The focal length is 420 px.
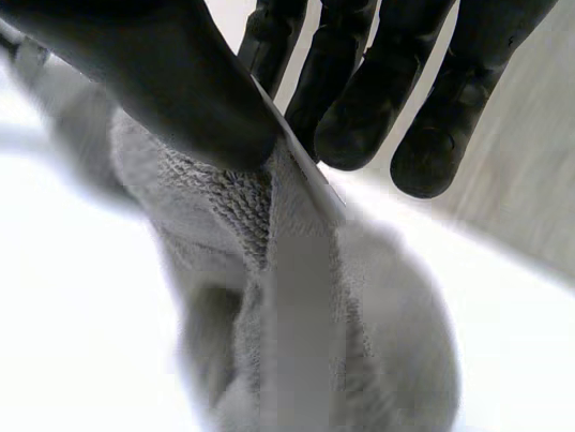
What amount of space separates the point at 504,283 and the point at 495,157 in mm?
192

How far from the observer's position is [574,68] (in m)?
0.505

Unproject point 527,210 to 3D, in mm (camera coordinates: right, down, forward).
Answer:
(322, -7, 561)

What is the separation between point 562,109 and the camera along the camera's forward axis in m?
0.519

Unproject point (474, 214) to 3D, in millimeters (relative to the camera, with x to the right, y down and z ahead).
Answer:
(275, -2, 616)

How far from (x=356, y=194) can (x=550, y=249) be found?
0.263 m

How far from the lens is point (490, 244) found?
586 mm

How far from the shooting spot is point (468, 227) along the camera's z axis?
62.4 centimetres

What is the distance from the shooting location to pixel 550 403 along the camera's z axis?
1.090 ft

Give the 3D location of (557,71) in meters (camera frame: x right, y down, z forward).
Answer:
(0.341, -0.183, 0.519)

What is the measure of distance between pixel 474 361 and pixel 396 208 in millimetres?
292

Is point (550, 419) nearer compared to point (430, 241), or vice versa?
point (550, 419)

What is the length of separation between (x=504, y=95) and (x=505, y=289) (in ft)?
0.889

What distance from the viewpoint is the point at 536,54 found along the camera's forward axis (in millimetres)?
535

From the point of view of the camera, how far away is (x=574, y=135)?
1.677 feet

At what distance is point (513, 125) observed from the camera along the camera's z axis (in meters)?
0.565

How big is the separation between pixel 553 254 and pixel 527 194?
8.4 centimetres

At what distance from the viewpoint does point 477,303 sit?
437 mm

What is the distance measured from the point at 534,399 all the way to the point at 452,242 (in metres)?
0.252
